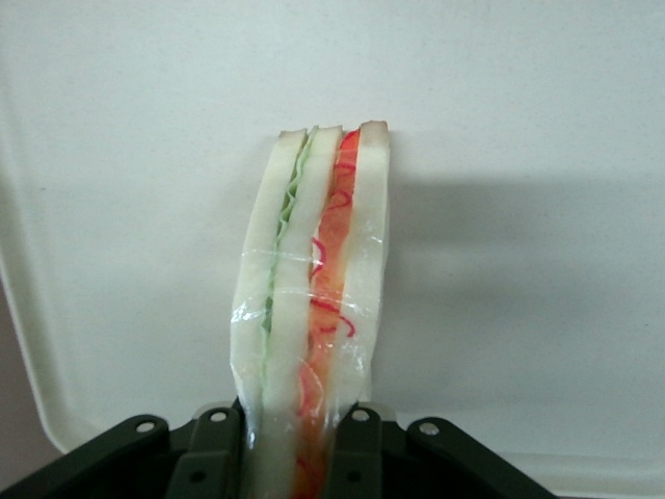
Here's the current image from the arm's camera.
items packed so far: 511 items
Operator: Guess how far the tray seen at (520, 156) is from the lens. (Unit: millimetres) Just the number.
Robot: 180
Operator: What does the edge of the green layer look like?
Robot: Wavy and ruffled
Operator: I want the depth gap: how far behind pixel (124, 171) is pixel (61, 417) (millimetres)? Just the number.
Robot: 48
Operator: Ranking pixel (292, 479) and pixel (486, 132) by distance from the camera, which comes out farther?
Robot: pixel (486, 132)
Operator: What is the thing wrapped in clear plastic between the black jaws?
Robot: It is a sandwich with layers of white bread and colourful fillings.
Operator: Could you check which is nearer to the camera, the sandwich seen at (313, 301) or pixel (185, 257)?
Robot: sandwich seen at (313, 301)
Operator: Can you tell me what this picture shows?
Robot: A black gripper is holding a plastic-wrapped, layered sandwich over a pale tray.
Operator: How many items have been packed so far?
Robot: 511 items
